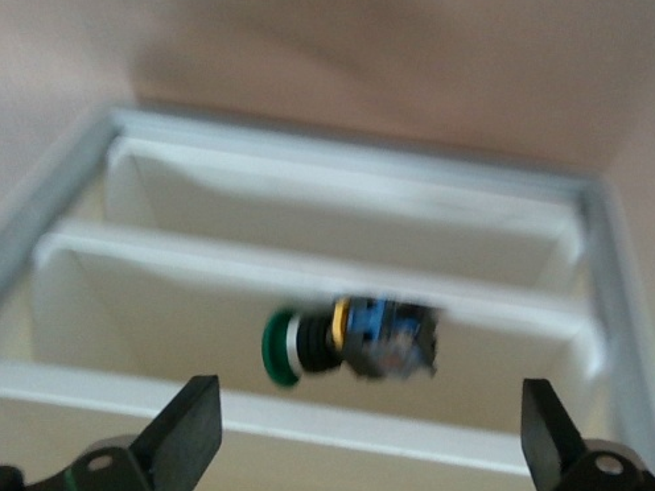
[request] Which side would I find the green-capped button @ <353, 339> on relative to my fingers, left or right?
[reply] left
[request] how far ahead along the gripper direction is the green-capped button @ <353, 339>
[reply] 6.1 cm
